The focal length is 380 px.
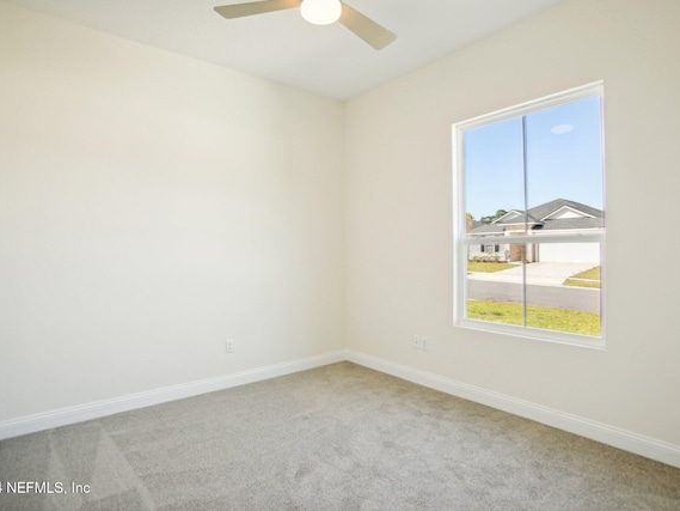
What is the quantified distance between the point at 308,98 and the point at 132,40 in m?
1.70

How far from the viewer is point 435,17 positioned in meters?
2.73

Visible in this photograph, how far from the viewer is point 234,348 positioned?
3.55m

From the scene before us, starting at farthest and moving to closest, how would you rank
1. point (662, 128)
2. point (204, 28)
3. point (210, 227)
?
point (210, 227), point (204, 28), point (662, 128)

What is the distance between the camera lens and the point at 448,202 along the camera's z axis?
3326 mm

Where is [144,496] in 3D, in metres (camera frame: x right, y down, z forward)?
(-0.98, 1.20, 1.91)

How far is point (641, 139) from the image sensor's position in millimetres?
2270

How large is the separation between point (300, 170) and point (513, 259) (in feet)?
7.44

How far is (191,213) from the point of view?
332 cm

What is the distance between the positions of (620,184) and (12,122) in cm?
398

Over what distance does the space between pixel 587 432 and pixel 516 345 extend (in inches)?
26.6

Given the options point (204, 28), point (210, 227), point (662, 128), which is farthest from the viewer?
point (210, 227)

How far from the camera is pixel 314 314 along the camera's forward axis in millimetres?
4145

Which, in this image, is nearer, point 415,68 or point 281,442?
point 281,442

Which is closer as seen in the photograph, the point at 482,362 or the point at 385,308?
the point at 482,362

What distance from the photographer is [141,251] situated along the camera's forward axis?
10.0 feet

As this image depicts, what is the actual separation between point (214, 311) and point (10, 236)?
1534mm

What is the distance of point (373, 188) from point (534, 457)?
2.74 metres

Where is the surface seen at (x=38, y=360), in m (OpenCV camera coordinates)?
(-2.09, 0.73, 2.64)

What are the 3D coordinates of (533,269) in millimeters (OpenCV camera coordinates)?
(1469, 109, 2878)

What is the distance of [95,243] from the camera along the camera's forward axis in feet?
9.36

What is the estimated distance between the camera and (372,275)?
4.08m
